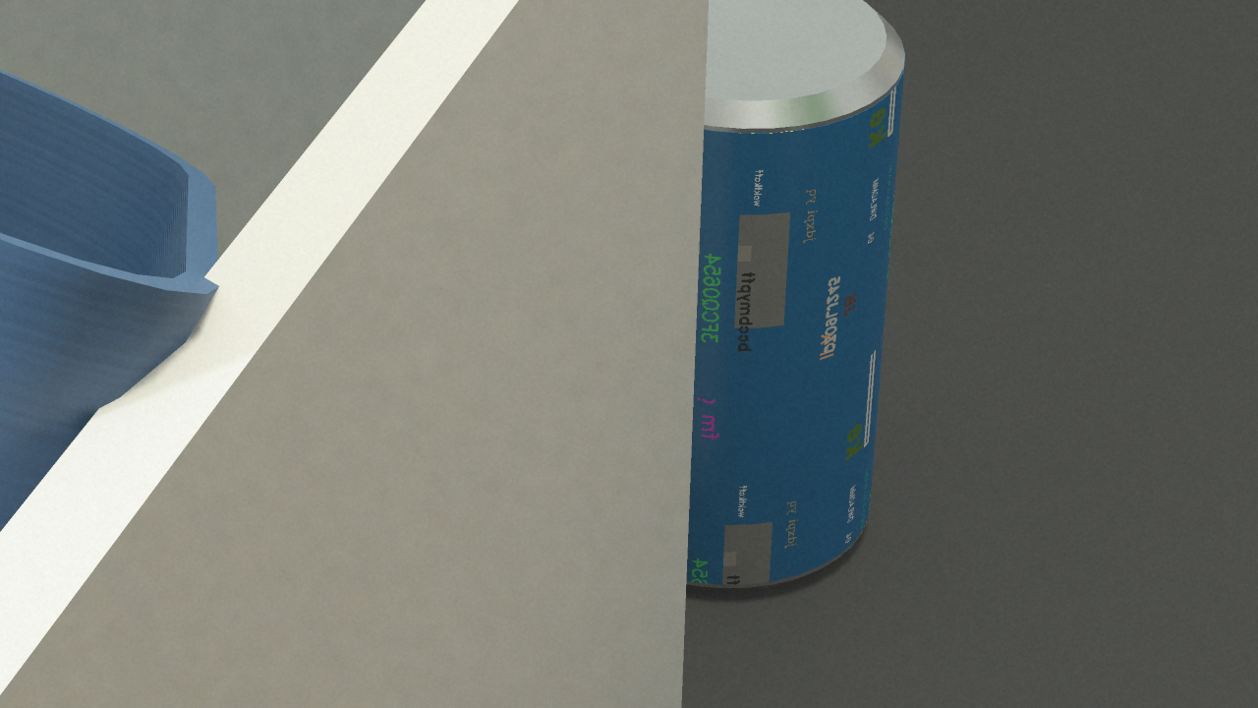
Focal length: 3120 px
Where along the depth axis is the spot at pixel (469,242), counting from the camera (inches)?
17.0

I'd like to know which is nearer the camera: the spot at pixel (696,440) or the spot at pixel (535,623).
spot at pixel (535,623)

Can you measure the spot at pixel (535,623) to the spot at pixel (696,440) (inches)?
6.0

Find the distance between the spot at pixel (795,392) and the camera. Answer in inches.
25.5

